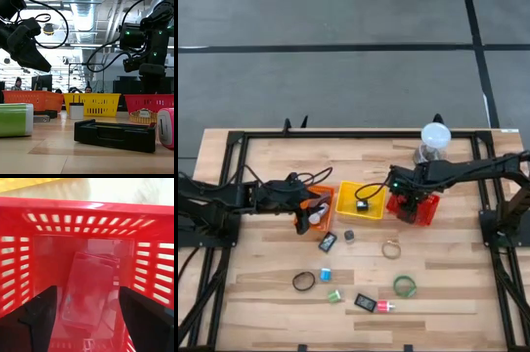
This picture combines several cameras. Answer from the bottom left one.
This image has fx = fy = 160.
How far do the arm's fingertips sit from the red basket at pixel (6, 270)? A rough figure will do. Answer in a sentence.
The gap from the gripper tips to the red basket at pixel (6, 270) is around 2 in.
